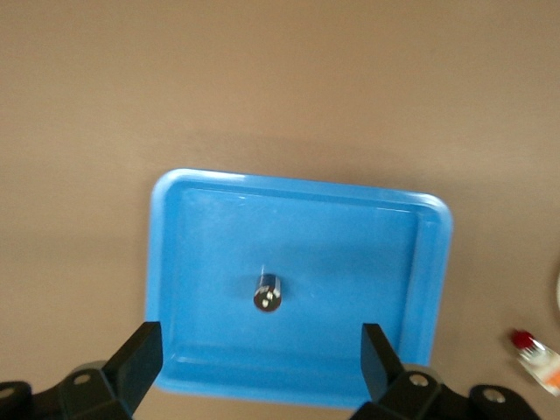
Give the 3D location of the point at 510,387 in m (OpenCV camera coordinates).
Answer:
(0.297, 0.226, 0.438)

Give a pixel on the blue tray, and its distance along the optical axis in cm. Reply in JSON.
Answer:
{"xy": [350, 254], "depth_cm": 40.8}

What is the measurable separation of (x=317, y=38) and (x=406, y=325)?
0.35 metres

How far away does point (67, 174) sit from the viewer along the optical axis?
0.39 meters

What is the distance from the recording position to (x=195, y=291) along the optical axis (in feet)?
1.35

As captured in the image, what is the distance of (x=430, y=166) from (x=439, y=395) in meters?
0.34

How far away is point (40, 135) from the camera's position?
1.255 feet

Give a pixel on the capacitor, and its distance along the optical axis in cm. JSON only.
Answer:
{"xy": [267, 291], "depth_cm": 36.1}

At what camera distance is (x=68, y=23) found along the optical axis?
367mm

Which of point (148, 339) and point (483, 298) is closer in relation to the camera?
point (148, 339)

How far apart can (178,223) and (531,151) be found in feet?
1.40

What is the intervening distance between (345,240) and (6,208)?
399 mm

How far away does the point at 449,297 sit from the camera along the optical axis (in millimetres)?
420

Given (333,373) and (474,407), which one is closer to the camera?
(474,407)

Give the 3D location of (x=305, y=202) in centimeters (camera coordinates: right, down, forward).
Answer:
(2.7, -1.3, 39.9)

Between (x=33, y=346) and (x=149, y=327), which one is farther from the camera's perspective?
(x=33, y=346)

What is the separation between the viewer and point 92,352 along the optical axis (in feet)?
1.38

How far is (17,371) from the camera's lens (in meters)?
0.42

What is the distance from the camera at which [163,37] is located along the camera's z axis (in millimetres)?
371
